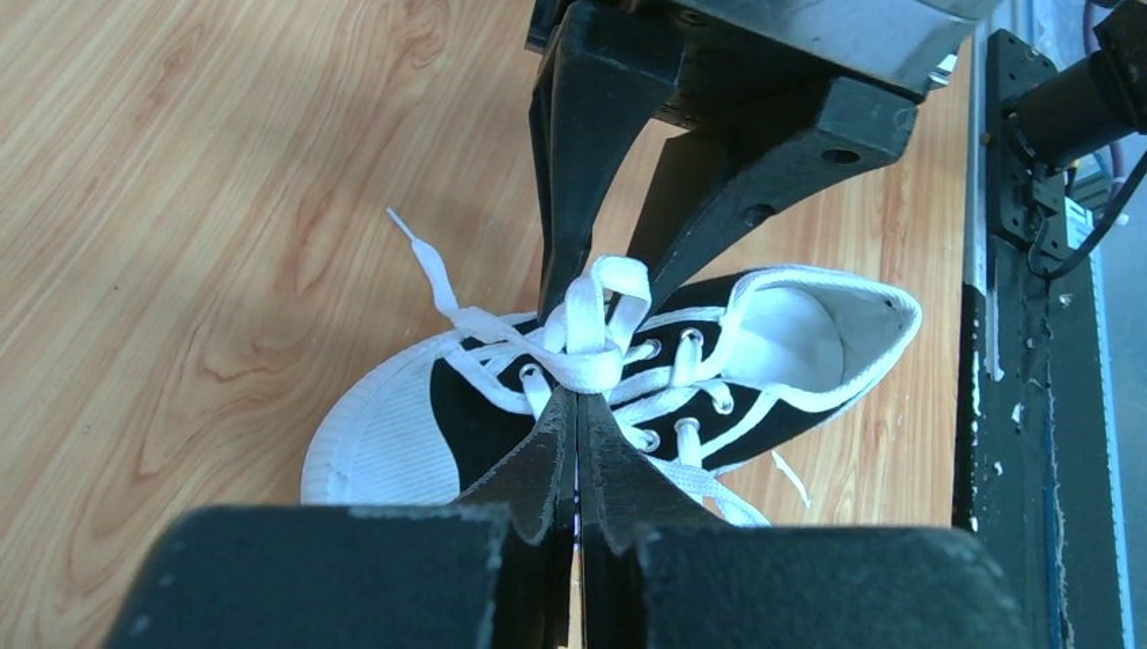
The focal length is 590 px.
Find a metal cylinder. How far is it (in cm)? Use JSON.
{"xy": [1073, 118], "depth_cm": 40.6}
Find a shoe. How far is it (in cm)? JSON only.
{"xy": [766, 345], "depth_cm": 26.8}
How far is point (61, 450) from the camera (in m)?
0.195
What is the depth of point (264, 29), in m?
0.260
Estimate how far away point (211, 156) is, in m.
0.237
